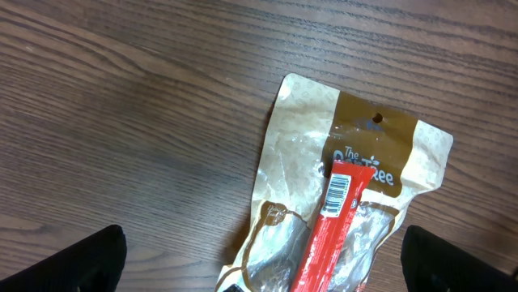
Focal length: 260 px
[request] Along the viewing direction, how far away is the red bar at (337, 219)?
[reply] approximately 8 in
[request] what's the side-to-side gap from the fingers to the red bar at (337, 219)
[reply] right 2 in
